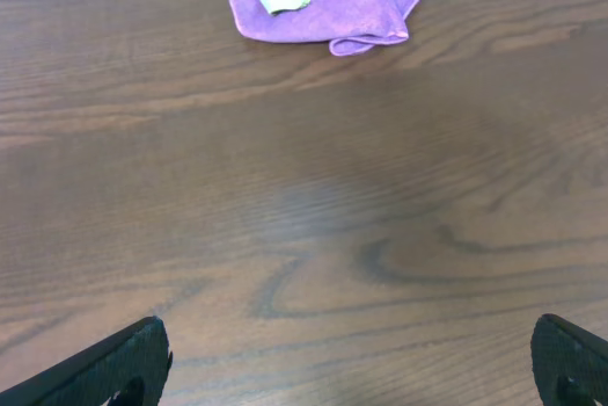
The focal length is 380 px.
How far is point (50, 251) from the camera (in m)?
0.328
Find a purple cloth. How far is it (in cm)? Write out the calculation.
Location: (359, 23)
Edges: (237, 27), (407, 27)
Size in pixels = 407 - 237 = 170 px
True size ≈ 18.3 cm
Depth = focal length × true size / size in pixels = 380 × 18.3 / 170 = 40.9 cm
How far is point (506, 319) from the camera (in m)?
0.309
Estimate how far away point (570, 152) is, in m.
0.369
